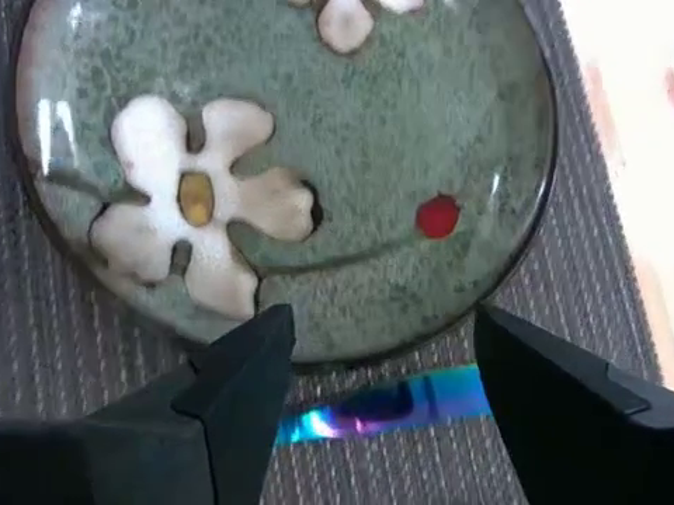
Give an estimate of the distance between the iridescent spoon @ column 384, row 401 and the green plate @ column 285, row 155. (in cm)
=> Roughly 11 centimetres.
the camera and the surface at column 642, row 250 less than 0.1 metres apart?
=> No.
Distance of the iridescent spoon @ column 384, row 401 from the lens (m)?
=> Roughly 0.18 metres.
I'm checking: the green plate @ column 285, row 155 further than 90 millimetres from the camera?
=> Yes.
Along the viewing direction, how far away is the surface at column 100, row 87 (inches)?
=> Roughly 7 inches.
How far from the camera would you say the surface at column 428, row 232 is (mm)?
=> Roughly 197 millimetres.
